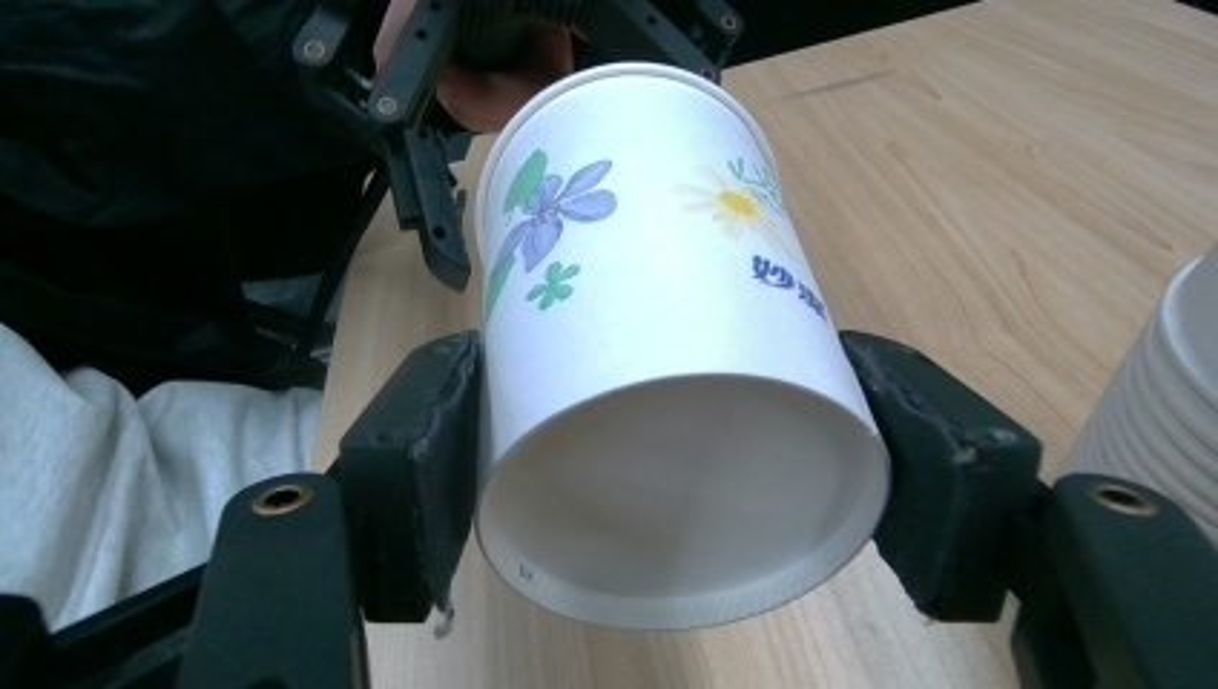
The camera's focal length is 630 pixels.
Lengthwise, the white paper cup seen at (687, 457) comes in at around 91 mm.
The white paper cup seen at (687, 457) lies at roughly 75 mm from the camera.
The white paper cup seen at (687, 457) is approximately 46 mm in width.
